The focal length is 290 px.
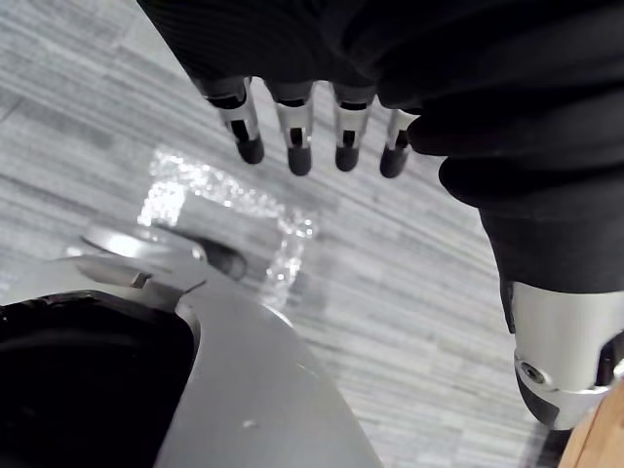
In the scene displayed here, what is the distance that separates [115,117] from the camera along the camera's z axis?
51.2cm

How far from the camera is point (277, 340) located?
0.162 m

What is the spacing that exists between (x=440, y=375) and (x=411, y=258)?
32.2cm

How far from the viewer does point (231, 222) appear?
580mm

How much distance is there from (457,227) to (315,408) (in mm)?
729

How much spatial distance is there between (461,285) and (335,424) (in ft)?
2.453

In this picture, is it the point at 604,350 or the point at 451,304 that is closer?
the point at 604,350

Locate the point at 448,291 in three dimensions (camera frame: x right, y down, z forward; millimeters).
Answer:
(328, 127, 749)

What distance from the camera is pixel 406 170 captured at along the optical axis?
27.28 inches

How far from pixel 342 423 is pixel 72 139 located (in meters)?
0.625

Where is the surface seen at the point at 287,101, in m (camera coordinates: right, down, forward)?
(-0.015, -0.061, 0.128)

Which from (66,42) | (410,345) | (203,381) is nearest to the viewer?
(203,381)

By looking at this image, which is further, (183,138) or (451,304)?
(451,304)

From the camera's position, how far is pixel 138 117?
52.2cm

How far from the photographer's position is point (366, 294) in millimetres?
683

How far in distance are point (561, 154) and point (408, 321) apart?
28.70 inches

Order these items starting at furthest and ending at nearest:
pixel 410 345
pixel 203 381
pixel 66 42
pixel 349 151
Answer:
1. pixel 410 345
2. pixel 66 42
3. pixel 349 151
4. pixel 203 381

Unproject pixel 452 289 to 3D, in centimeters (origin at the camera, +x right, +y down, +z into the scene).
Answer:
(33.9, 12.2, 75.1)

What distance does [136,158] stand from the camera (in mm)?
524

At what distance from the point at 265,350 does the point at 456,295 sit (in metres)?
0.723

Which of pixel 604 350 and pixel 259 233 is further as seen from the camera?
pixel 259 233

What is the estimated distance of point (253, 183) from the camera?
1.934ft

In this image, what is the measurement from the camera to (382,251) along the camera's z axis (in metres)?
0.688
